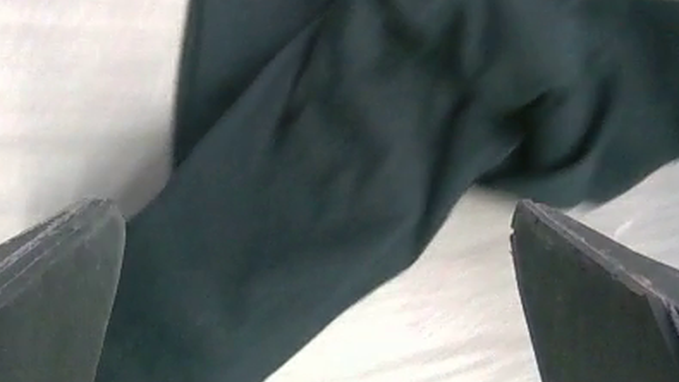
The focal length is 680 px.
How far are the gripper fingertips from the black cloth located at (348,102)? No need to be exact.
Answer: 20 cm
